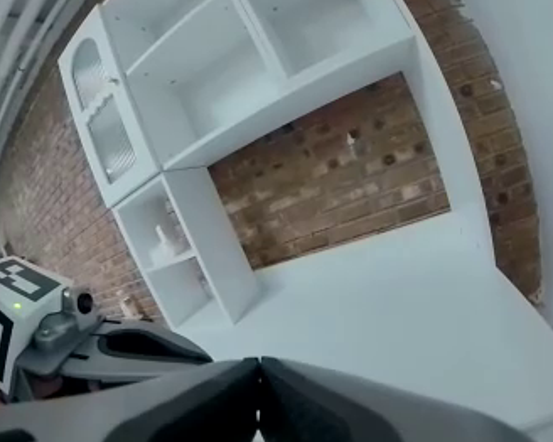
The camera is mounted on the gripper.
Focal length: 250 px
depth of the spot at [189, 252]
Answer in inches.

30.2 in.

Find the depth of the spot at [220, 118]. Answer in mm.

877 mm.

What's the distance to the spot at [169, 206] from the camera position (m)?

1.065 m.

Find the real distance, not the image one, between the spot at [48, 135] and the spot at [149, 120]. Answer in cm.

142.0 cm.

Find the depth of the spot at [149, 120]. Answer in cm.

71.7 cm.

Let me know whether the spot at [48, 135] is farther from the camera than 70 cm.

Yep.

